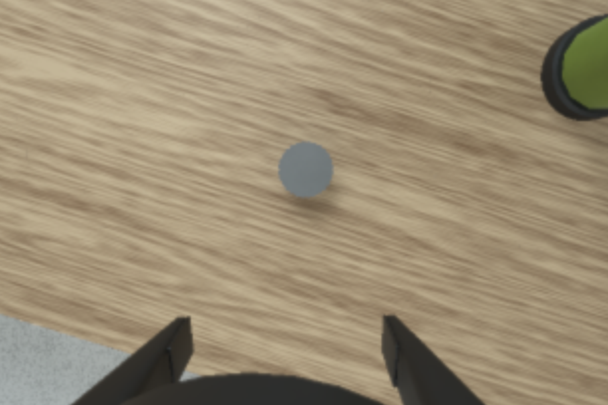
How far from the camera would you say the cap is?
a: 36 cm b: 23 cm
a
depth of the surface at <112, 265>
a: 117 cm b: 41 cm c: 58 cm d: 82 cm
b
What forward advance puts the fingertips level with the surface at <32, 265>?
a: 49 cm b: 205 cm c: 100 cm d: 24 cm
d
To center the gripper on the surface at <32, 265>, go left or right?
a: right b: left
b
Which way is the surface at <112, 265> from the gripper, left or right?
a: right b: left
b
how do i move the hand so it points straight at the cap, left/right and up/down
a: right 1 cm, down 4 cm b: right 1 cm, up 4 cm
b
